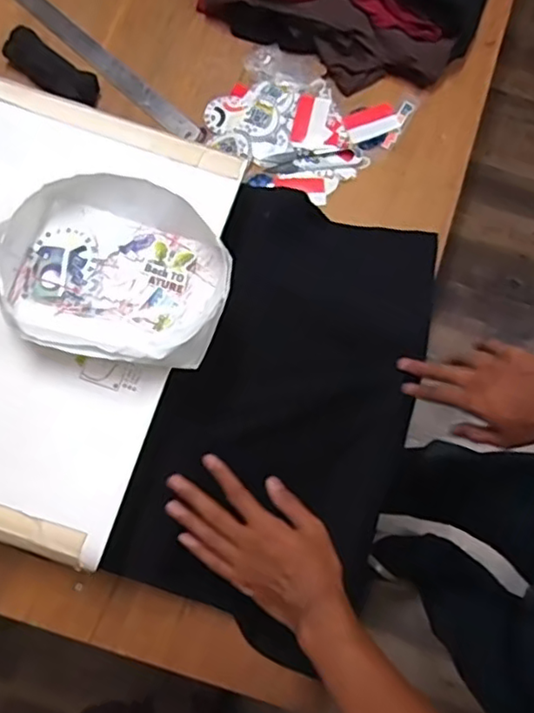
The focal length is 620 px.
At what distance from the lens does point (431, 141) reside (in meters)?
0.798

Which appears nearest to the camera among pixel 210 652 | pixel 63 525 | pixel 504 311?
pixel 63 525

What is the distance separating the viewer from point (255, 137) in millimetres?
782

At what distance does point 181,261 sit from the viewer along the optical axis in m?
0.569

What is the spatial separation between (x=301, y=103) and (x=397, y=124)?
0.122 metres

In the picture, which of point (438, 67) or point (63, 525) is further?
point (438, 67)

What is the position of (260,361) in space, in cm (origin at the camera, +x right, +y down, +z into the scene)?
(-0.8, 0.7, 73.3)

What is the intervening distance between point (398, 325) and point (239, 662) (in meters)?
0.415

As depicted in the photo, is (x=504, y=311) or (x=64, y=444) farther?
(x=504, y=311)

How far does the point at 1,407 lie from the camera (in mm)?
554

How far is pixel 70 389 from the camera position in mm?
551

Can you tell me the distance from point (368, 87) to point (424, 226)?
0.195 metres

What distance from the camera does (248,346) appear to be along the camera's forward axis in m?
0.726

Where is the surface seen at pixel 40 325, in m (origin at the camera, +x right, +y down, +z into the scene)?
(-0.198, -0.027, 0.551)

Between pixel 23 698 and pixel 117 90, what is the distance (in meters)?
1.284

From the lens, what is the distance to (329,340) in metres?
0.734

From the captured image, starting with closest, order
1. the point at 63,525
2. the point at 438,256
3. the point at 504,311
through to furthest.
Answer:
1. the point at 63,525
2. the point at 438,256
3. the point at 504,311

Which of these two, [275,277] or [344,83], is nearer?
[275,277]

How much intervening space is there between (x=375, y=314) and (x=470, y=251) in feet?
3.100

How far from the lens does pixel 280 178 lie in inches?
30.85

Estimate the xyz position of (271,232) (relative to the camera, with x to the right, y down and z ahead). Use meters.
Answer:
(0.005, -0.137, 0.702)

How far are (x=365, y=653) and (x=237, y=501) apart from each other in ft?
0.575

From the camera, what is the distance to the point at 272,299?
2.356ft
